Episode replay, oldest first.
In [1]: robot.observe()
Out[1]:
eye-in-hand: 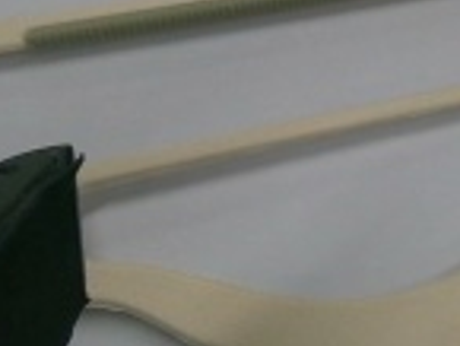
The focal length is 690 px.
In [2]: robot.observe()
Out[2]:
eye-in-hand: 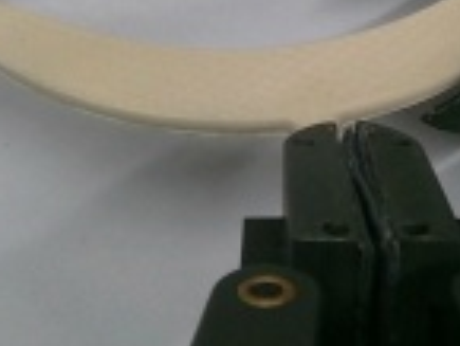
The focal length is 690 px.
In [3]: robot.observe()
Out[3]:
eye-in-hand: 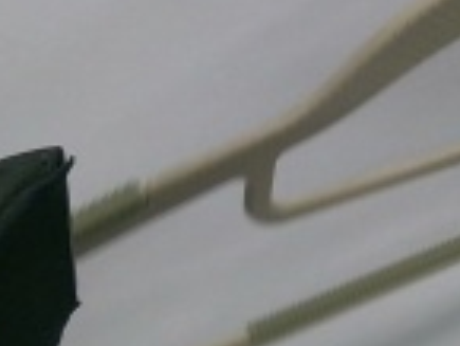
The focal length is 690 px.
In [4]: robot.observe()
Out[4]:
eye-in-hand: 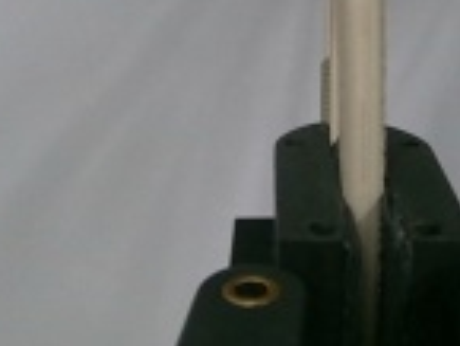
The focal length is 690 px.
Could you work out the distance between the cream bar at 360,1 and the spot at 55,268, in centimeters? 16.4
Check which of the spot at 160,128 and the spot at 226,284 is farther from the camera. spot at 160,128
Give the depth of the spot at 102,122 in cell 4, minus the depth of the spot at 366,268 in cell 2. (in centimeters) 18.0
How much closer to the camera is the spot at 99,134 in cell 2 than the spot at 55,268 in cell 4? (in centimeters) 7.7
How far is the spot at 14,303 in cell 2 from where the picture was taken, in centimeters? 13.7
